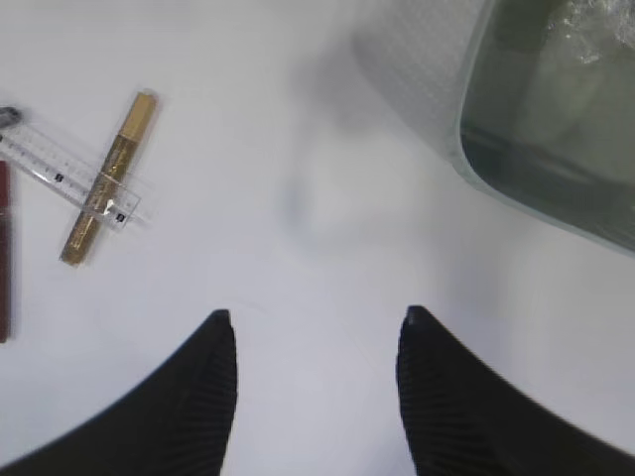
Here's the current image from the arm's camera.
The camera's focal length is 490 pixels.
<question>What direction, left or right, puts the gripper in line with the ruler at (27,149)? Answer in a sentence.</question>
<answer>Aligning the TCP with the ruler at (27,149) requires a shift to the left.</answer>
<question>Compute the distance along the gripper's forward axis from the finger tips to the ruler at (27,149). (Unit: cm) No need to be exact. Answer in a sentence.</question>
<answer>Along the gripper's pointing direction, the ruler at (27,149) lies ahead of the fingertips by 24 cm.</answer>
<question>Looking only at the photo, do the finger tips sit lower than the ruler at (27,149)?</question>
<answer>Yes.</answer>
